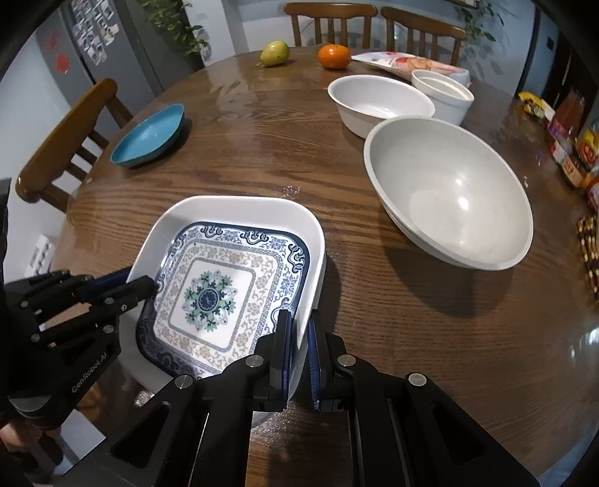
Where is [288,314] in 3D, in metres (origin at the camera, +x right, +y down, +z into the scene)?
(-0.005, 0.029, 0.113)

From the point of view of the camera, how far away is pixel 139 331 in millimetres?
146

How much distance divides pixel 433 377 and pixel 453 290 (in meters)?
0.067

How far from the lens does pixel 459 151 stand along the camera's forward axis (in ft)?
0.504

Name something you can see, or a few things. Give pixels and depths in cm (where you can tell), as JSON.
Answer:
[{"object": "large grey bowl", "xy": [449, 191], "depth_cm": 17.1}, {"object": "blue bowl", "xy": [150, 135], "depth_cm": 28.2}, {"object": "pear", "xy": [275, 53]}, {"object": "orange", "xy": [334, 56]}, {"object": "white oval bowl", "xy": [378, 103], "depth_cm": 22.7}, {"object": "small white bowl", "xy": [444, 94], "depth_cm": 16.8}]

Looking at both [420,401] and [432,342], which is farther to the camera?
[432,342]

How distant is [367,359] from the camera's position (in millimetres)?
135

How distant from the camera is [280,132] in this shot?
9.48 inches

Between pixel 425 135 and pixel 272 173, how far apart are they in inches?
5.80

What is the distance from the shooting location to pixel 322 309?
153mm

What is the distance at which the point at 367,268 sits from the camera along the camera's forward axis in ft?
0.532

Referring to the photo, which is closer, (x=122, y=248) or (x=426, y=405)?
(x=426, y=405)

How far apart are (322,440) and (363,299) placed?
10.2 centimetres

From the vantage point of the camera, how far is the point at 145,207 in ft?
0.707

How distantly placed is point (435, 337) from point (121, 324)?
0.233 metres

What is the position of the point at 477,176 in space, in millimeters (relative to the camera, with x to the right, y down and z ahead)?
(161, -72, 151)

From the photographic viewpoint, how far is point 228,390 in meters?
0.064

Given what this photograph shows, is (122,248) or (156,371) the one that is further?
(122,248)
